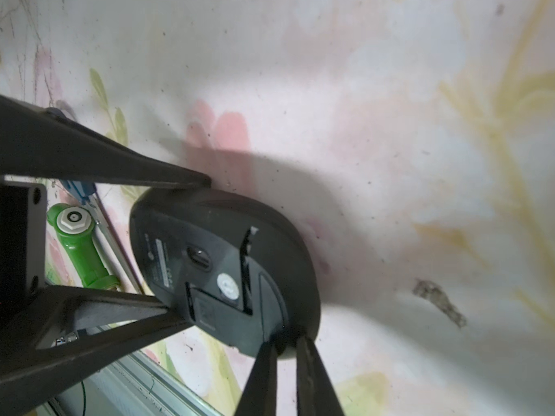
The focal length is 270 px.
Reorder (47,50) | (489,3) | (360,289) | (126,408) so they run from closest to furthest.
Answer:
(489,3) → (360,289) → (47,50) → (126,408)

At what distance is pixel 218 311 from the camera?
0.109 metres

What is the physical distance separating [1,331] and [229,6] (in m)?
0.150

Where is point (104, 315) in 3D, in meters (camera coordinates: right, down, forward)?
(-0.088, 0.051, 0.143)

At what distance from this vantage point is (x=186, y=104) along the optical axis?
13.3 centimetres

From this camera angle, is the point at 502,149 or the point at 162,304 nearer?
the point at 502,149

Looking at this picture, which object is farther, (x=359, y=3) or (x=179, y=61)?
(x=179, y=61)

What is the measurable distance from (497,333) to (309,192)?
7.2 centimetres

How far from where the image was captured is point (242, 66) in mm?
107

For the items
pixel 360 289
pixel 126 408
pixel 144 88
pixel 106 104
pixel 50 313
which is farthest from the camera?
pixel 126 408

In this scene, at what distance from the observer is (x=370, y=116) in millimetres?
85

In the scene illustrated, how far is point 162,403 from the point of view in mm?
273

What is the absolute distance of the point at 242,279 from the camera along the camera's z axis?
9.4 cm

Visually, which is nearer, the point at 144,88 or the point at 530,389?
the point at 530,389

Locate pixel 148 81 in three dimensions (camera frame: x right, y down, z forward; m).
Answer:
(-0.069, -0.063, 0.145)

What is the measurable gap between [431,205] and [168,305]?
12.0 cm

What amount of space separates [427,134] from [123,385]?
39.5 cm

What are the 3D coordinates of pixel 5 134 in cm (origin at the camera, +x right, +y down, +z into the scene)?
(-8.1, -2.0, 8.3)

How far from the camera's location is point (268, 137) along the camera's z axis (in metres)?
0.110

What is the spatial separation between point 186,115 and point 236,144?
34 millimetres

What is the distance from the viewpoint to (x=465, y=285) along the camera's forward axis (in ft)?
0.271

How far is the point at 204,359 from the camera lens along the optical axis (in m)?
0.198

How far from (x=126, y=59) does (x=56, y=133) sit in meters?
0.084
